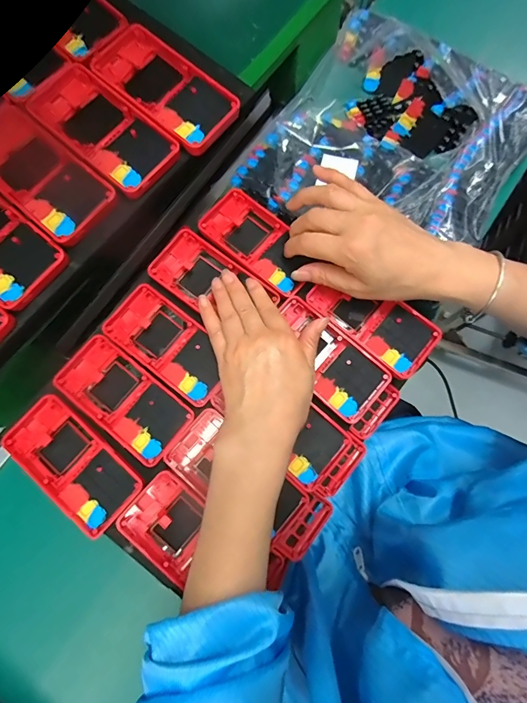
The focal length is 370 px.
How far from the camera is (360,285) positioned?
331 mm

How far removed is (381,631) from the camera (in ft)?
0.794

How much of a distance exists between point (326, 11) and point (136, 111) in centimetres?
28.9

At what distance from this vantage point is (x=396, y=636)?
0.755 feet

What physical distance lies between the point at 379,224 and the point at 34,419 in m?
0.353

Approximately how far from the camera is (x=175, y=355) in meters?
0.353

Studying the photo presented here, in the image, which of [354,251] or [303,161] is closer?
[354,251]

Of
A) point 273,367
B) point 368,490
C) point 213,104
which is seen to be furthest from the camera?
point 368,490

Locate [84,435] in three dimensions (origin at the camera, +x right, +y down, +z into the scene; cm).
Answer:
(-16.4, 7.8, 34.2)

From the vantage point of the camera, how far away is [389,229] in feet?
1.018

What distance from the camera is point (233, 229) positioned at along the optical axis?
386 millimetres

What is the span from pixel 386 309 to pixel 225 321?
16.0 centimetres

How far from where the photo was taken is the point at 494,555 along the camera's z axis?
230 millimetres

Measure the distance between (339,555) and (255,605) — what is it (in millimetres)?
173

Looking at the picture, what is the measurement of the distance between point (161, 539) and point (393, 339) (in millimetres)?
277

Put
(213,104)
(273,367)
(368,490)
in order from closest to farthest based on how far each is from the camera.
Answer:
(273,367) → (213,104) → (368,490)

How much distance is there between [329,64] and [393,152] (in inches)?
7.01

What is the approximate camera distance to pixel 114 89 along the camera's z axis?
12.55 inches

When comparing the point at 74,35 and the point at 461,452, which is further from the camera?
the point at 461,452

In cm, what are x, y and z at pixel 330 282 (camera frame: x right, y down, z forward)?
(6.2, -6.4, 34.4)

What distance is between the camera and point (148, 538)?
0.318 meters

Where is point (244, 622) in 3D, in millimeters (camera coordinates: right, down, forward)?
(-12, 174, 240)

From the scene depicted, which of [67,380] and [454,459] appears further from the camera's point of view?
[454,459]
